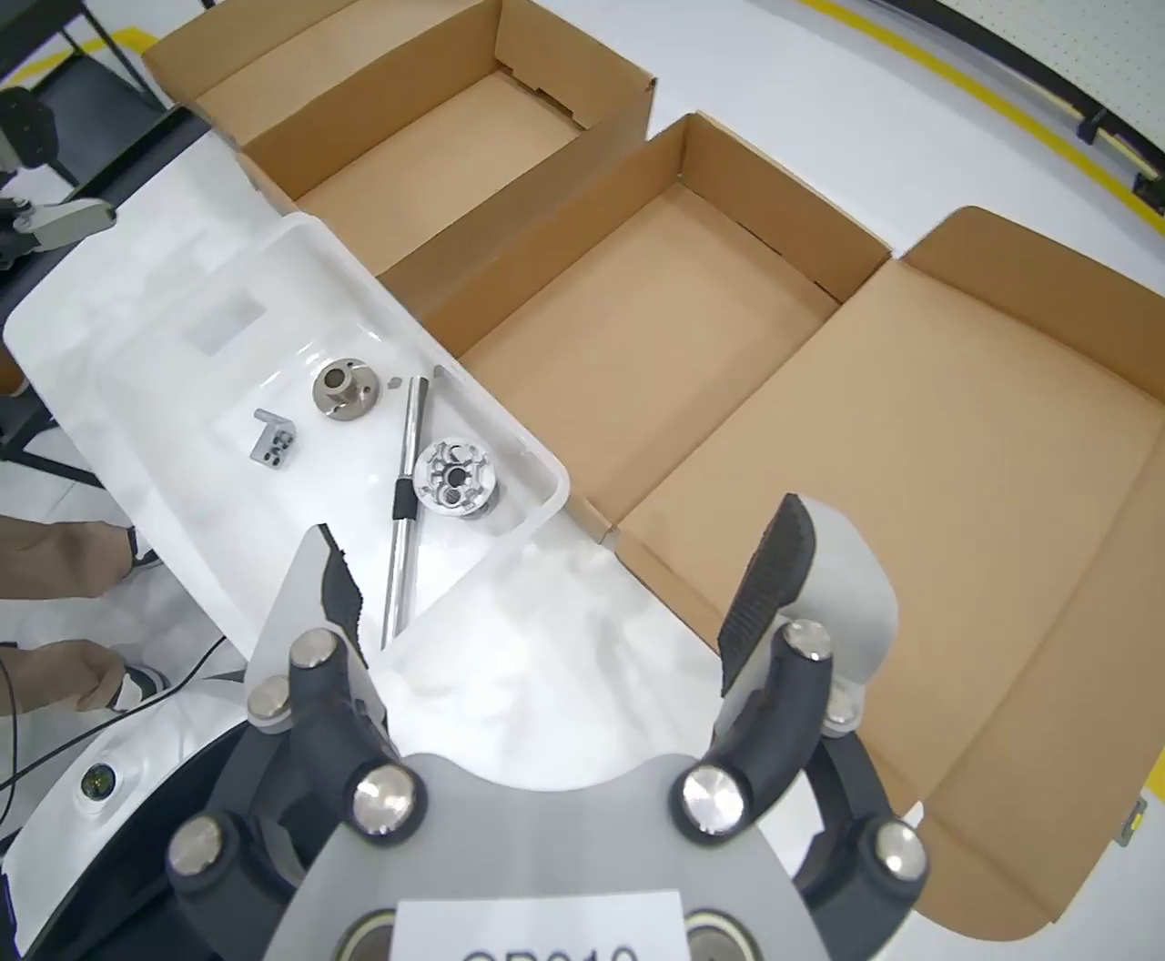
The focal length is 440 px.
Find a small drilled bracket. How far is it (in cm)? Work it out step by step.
Position in the image: (272, 445)
Edges: (260, 462), (278, 415)
Span in pixels = sqrt((278 - 260)^2 + (462 - 415)^2) = 50 px
Real span: about 4.1 cm
Depth = focal length * real span / span in pixels = 440 * 4.1 / 50 = 36.1 cm
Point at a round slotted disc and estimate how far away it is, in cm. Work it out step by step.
Position in the image: (453, 478)
Edges: (415, 470), (497, 485)
Span in pixels = sqrt((497 - 415)^2 + (485 - 470)^2) = 83 px
Real span: about 6.6 cm
Depth = focal length * real span / span in pixels = 440 * 6.6 / 83 = 35.0 cm
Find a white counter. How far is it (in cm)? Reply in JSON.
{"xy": [563, 638], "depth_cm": 33.5}
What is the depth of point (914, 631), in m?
0.240
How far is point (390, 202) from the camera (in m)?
0.420
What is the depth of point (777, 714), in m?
0.068
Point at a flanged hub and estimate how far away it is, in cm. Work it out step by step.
Position in the image: (342, 388)
Edges: (323, 412), (368, 367)
Span in pixels = sqrt((368 - 323)^2 + (412 - 367)^2) = 64 px
Real span: about 5.5 cm
Depth = focal length * real span / span in pixels = 440 * 5.5 / 64 = 37.8 cm
